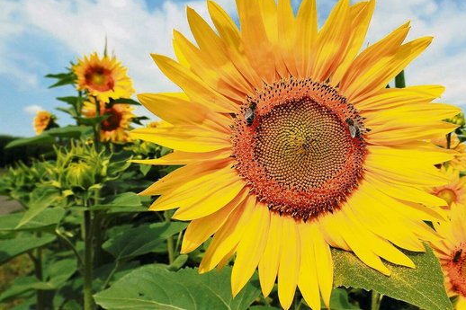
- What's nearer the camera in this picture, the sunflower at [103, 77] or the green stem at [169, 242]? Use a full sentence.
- In the depth comparison of the sunflower at [103, 77] and the green stem at [169, 242], the closer one is the green stem.
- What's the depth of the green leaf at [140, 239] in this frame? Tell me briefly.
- The camera depth at the green leaf at [140, 239] is 849mm.
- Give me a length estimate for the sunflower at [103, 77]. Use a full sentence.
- From one end to the other, the sunflower at [103, 77] is roughly 152mm.
